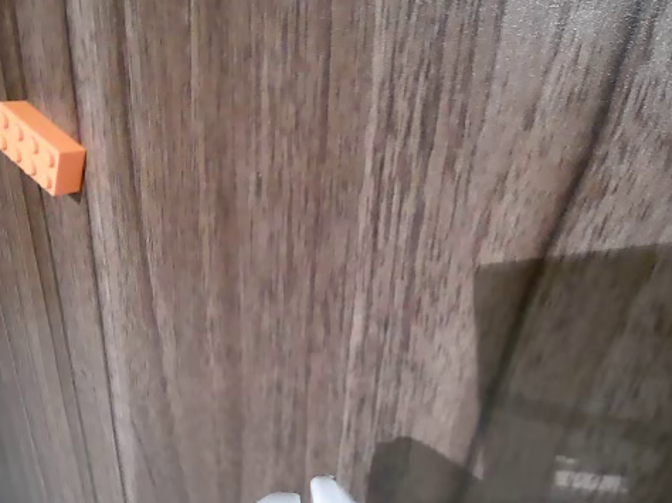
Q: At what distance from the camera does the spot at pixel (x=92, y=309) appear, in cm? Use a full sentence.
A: The camera sees the spot at pixel (x=92, y=309) at a depth of 18 centimetres.
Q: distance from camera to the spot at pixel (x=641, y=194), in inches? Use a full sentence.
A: The camera is separated from the spot at pixel (x=641, y=194) by 4 inches.
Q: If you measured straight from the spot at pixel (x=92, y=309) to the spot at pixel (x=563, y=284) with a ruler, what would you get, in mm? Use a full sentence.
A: As the crow flies, the spot at pixel (x=92, y=309) to the spot at pixel (x=563, y=284) is 157 millimetres.
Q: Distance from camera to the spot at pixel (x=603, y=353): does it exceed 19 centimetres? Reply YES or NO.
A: NO
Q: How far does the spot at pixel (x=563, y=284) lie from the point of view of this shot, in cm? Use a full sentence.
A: Along the camera's viewing axis, the spot at pixel (x=563, y=284) is 10 centimetres out.
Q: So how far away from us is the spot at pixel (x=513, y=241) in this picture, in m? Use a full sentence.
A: From where the picture was taken, the spot at pixel (x=513, y=241) is about 0.10 metres away.
